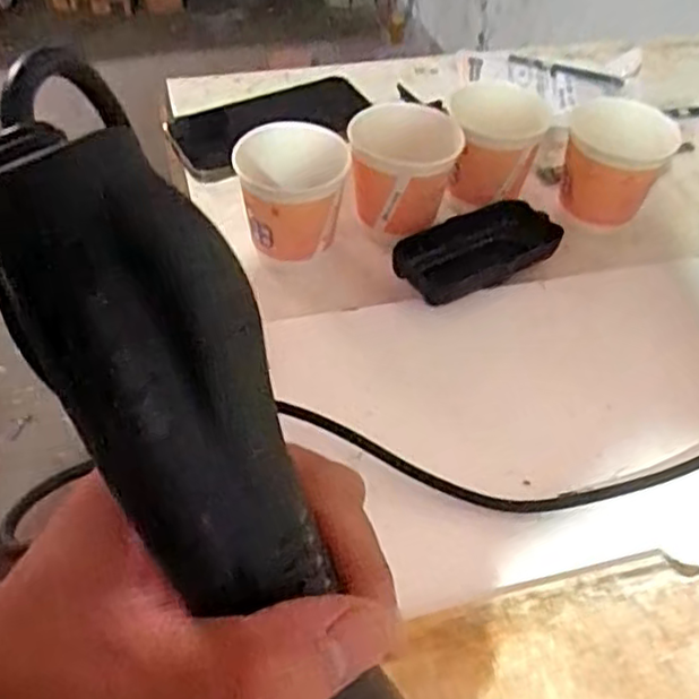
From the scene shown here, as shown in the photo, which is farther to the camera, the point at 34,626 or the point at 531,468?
the point at 531,468

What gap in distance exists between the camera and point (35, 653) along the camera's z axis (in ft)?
0.56

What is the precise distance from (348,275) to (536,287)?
11.9cm

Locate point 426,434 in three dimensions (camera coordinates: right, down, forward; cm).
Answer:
(4.0, 4.4, 38.1)

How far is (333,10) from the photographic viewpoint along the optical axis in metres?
2.10

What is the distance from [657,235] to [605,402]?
166mm

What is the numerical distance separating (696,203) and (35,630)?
0.53m

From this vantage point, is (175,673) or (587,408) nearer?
(175,673)

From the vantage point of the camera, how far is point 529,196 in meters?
0.53

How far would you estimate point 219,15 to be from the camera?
209.4cm

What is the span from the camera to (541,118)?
477 mm

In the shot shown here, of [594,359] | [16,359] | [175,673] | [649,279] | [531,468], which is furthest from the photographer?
[16,359]

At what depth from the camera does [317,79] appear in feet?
2.02

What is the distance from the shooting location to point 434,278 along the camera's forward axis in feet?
1.48

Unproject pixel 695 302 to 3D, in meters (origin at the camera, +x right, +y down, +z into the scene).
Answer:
(0.217, -0.030, 0.464)

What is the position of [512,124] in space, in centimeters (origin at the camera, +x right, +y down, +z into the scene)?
(10.6, -14.5, 47.7)

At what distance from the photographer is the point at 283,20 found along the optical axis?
7.086 feet

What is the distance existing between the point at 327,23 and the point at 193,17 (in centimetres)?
37.9

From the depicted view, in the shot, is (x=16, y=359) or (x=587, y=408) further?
(x=16, y=359)

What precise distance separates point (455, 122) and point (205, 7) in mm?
1863

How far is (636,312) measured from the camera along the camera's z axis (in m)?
0.46

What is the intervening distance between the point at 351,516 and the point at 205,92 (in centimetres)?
48.7

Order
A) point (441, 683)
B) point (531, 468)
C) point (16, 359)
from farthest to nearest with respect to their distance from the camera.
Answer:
point (16, 359) → point (531, 468) → point (441, 683)
